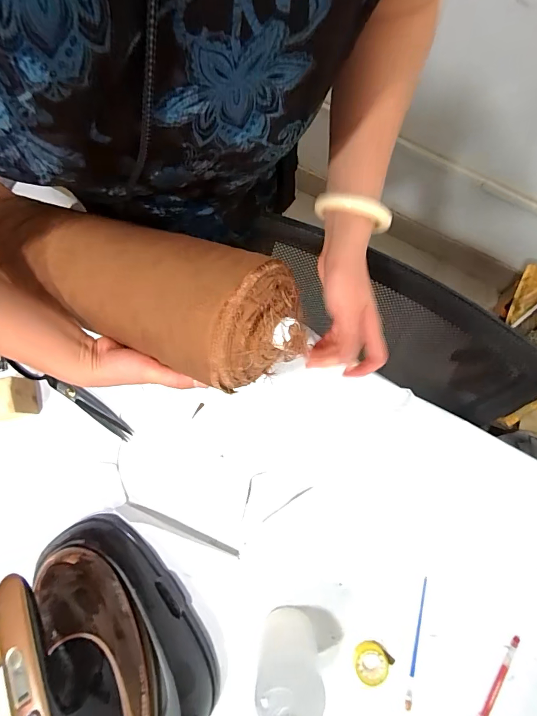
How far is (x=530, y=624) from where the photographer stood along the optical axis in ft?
1.659

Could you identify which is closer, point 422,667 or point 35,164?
point 35,164

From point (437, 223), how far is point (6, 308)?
1282 mm

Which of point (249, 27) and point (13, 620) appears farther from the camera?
point (13, 620)

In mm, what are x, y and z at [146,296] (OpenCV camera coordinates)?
(-109, -55, 324)

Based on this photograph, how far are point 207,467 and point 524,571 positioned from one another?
47.8 cm

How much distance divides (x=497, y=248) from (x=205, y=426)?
117.2 centimetres

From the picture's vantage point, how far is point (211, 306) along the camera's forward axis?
29.6 cm

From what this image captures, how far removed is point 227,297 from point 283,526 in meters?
0.386

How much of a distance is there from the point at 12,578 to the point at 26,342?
0.266 m

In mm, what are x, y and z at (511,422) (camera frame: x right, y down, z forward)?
(628, 167, 936)

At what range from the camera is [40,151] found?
0.209 meters

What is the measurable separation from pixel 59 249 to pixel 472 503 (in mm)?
633

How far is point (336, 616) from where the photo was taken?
20.27 inches

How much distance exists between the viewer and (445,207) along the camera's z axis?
3.892ft

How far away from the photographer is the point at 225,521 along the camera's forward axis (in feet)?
1.754

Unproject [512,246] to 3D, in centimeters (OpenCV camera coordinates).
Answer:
(78.7, -36.1, 117.0)

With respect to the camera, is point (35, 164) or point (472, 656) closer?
point (35, 164)

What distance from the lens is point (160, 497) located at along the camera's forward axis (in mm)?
536

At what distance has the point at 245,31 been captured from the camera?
17.7cm

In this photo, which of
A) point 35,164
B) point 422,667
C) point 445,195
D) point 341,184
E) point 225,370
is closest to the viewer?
point 35,164

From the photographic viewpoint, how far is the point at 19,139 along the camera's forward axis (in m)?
0.205

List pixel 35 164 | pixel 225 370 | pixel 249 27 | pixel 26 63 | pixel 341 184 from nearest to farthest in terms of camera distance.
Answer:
pixel 26 63 < pixel 249 27 < pixel 35 164 < pixel 225 370 < pixel 341 184
